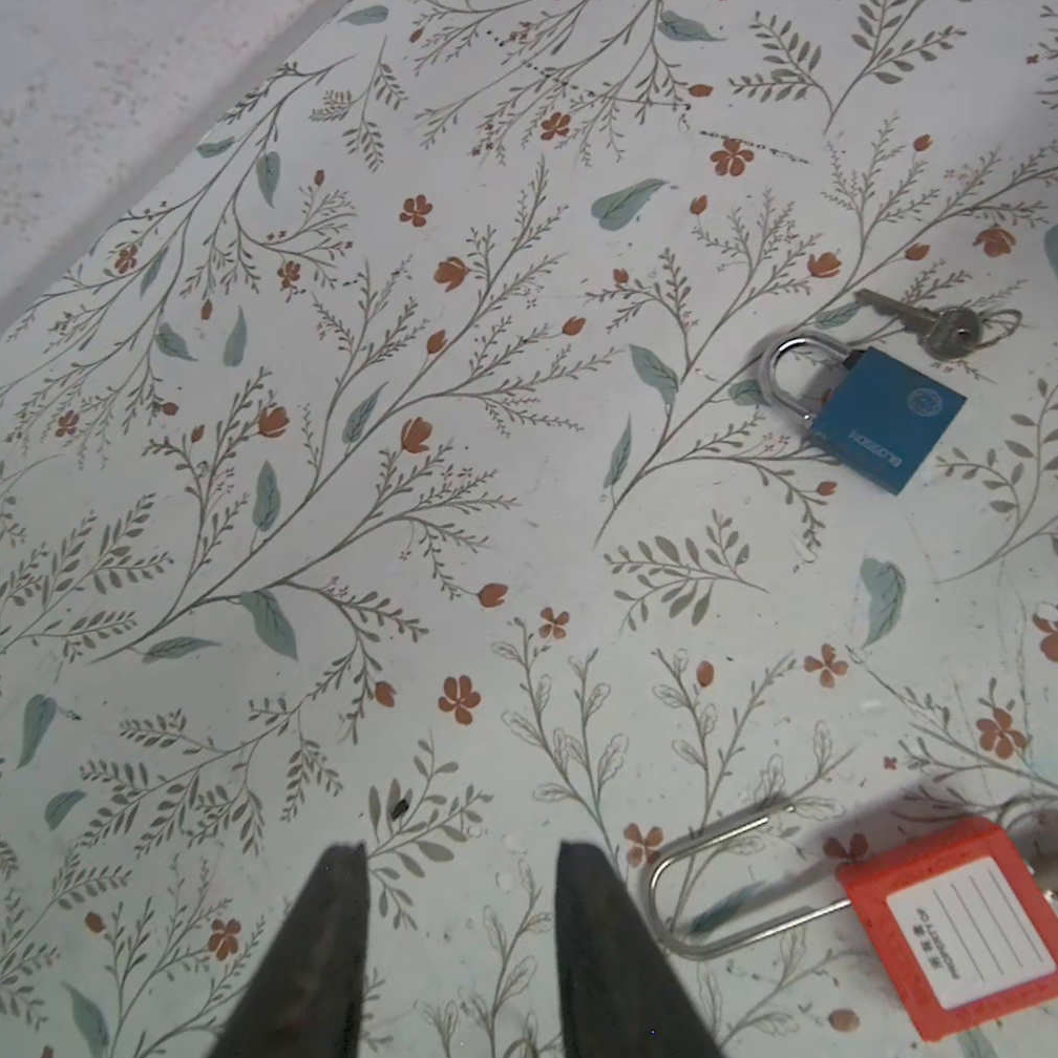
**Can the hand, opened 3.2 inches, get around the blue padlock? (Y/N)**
Y

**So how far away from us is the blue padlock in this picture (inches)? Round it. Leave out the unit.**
9

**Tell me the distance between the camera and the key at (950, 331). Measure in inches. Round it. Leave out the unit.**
10

